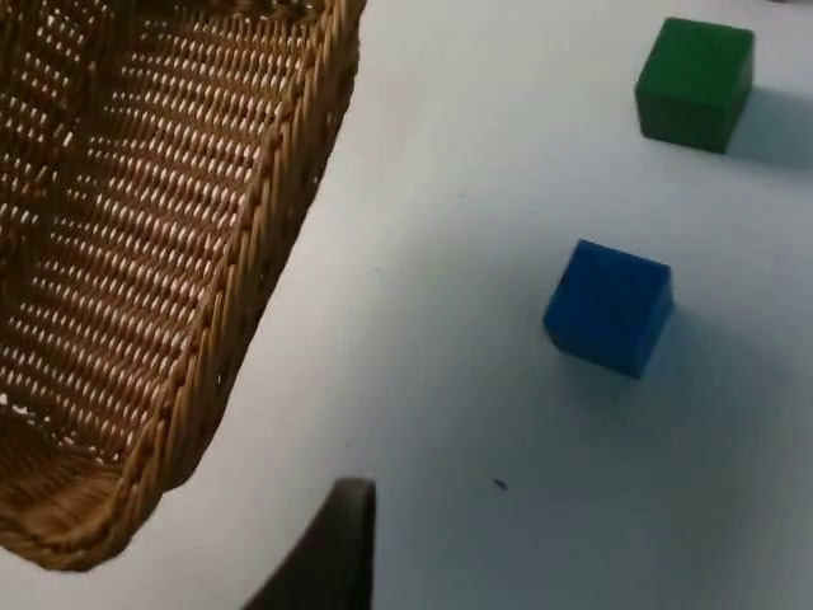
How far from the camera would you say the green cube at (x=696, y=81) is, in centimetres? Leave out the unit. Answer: 42.6
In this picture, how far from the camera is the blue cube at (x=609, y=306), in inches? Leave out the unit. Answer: 15.6
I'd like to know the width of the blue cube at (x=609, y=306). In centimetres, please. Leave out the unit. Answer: 6.3
